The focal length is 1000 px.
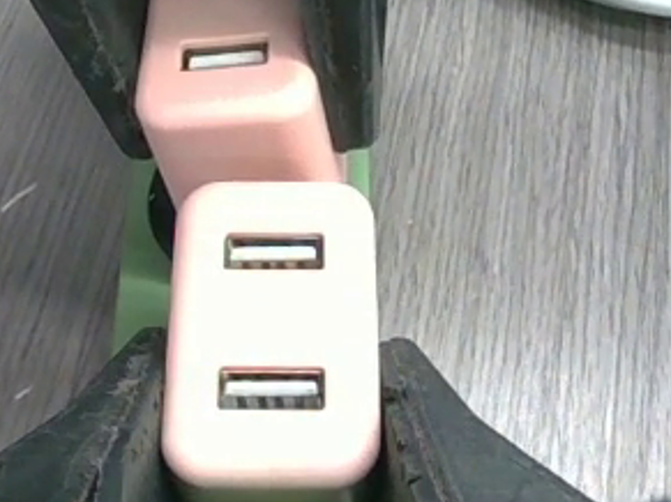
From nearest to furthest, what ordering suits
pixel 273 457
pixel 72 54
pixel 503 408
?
1. pixel 273 457
2. pixel 72 54
3. pixel 503 408

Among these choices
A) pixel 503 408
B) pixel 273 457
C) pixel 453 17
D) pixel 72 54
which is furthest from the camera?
pixel 453 17

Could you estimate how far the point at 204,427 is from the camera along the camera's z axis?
0.373ft

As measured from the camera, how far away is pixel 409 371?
12.4cm

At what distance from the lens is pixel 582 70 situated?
0.250 m

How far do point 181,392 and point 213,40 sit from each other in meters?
0.052

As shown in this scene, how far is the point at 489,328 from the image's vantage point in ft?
0.703

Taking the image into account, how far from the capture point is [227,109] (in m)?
0.133

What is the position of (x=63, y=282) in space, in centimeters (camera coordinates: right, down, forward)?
(-6.0, 0.7, 21.7)

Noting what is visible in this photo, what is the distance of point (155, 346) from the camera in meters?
0.134

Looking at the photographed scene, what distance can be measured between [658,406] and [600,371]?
1.3 centimetres

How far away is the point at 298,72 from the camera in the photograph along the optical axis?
13.4 cm

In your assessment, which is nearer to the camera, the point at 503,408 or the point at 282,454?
the point at 282,454

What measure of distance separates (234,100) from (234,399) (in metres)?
0.041

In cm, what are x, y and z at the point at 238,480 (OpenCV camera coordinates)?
(-1.1, 2.6, 11.2)

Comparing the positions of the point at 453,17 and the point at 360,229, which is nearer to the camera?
the point at 360,229

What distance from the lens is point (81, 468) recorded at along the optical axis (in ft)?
0.297

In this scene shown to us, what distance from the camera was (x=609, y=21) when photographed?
0.258m

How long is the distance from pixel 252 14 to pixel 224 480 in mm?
66

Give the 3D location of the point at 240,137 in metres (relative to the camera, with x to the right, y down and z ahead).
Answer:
(-0.013, -0.016, 0.135)

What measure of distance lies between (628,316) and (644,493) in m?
0.039

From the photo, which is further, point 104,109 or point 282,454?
point 104,109

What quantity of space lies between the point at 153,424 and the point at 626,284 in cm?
13.7
